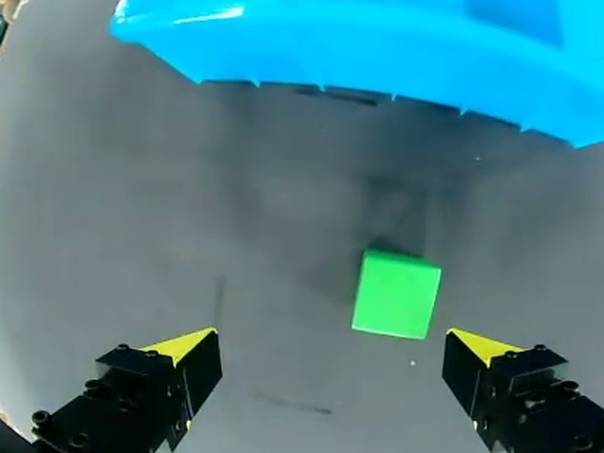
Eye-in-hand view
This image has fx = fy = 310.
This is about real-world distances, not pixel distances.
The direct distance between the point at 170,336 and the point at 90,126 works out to 16 cm.
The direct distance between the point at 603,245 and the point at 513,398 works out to 13 cm.
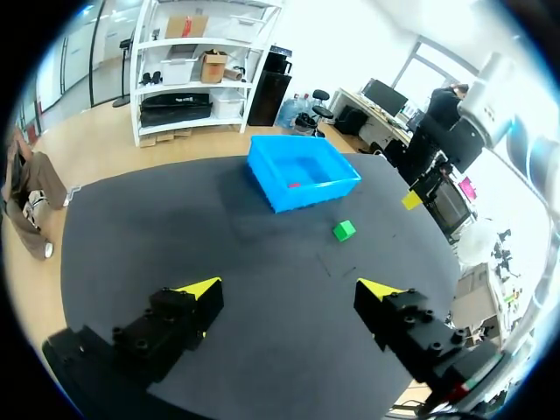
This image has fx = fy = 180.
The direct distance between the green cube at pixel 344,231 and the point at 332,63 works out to 254 cm.
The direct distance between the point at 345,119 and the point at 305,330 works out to 294 cm.
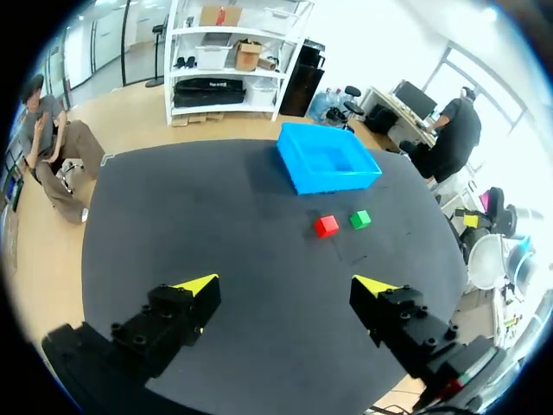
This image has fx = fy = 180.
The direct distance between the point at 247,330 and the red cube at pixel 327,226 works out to 22 cm.
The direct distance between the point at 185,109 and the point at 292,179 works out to 158 cm.
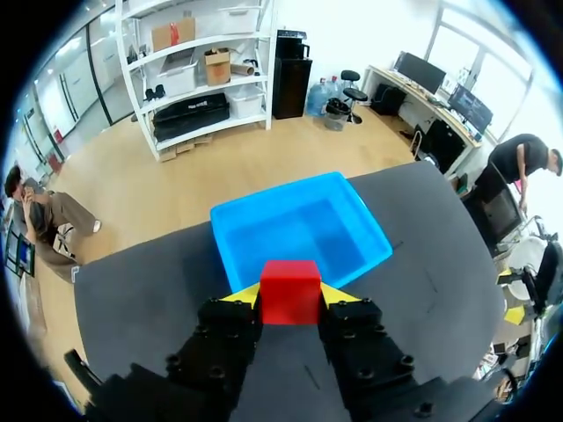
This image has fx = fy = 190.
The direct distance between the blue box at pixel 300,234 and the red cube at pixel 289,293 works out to 22 cm.
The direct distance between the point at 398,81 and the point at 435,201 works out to 203 cm.
